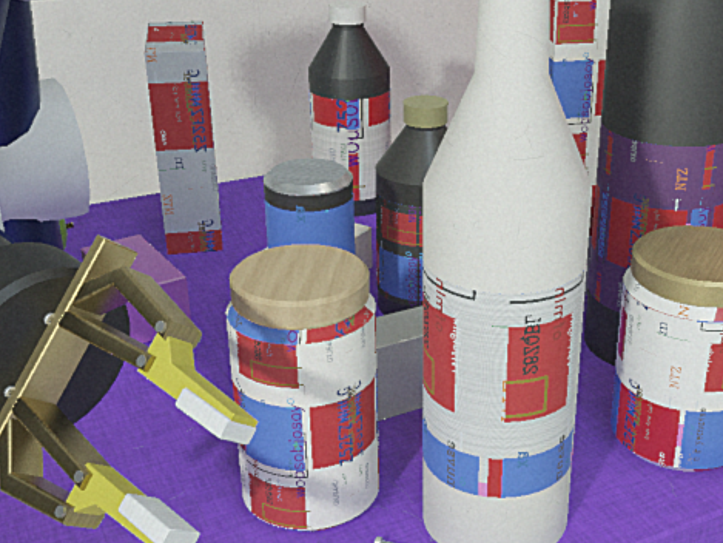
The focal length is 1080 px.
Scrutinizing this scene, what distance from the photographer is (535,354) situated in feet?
1.575

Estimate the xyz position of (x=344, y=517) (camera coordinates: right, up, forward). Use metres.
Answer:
(-0.009, -0.126, 0.554)

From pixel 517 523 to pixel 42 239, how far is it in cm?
34.7

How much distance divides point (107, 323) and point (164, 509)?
0.103m

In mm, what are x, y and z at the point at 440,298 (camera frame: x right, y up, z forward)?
(35, -12, 485)

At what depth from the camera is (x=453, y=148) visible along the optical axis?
0.463m

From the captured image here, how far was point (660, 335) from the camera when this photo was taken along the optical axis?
558mm

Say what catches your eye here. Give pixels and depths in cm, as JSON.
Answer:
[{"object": "jar", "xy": [692, 346], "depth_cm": 55.1}, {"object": "box", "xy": [184, 136], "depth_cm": 82.6}, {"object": "bottle", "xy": [350, 101], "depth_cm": 88.3}]

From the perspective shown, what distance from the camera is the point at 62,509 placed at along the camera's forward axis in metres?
0.423

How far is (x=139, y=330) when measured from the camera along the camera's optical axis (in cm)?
73.4

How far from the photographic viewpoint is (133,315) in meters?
0.728

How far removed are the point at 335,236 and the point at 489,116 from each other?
21.1cm

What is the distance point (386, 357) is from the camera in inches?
24.80

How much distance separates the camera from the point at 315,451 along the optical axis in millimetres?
530
